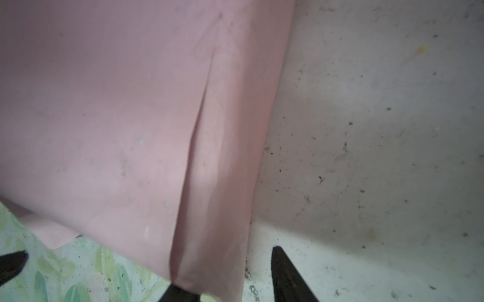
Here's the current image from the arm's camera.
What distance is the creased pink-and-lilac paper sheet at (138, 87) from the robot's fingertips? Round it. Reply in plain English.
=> Around 0.09 meters to the creased pink-and-lilac paper sheet at (138, 87).
